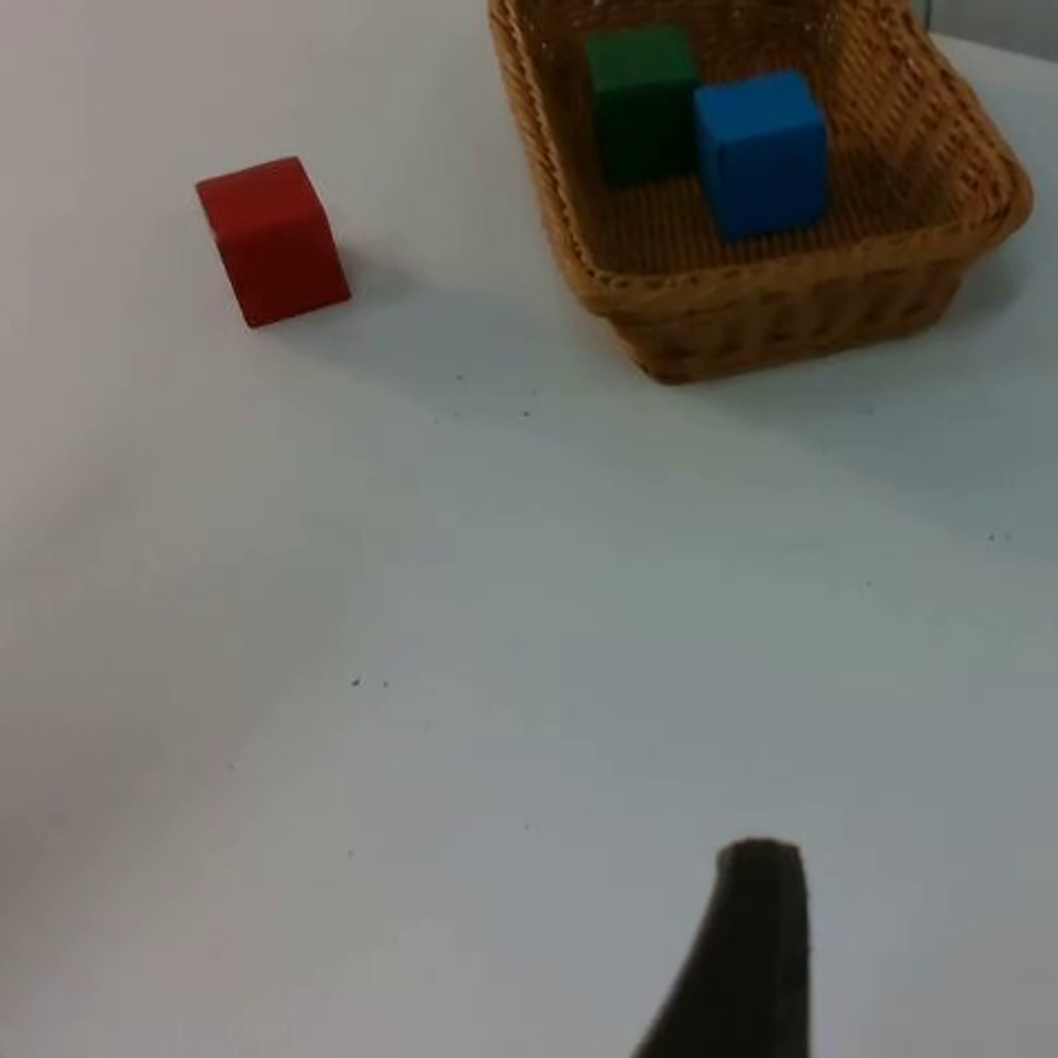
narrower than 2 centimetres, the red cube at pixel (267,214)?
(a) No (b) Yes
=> a
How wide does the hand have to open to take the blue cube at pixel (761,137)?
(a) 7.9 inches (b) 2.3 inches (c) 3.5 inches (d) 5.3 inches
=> b
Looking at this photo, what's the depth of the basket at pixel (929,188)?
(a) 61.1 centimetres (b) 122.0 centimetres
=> a
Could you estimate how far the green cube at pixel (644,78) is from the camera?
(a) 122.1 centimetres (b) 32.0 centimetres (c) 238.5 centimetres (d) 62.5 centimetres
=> d
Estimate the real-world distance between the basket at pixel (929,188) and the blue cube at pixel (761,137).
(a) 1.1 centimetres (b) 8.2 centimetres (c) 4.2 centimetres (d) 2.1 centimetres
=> b
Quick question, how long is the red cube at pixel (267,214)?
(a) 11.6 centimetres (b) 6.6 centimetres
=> b
